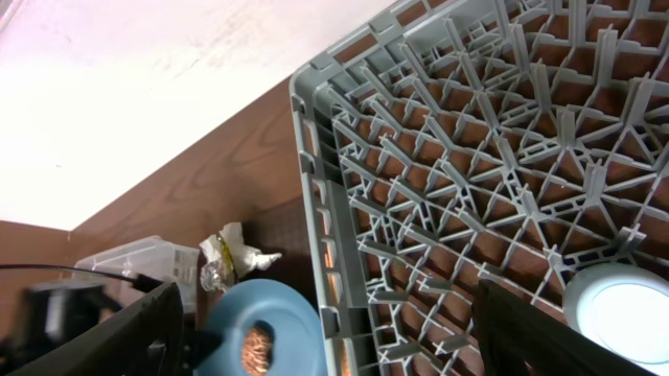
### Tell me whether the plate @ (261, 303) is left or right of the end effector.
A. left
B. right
A.

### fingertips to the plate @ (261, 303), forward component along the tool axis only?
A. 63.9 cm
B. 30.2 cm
B.

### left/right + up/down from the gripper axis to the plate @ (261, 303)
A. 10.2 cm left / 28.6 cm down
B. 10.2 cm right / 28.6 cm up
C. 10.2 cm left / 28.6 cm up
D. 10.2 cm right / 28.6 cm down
A.

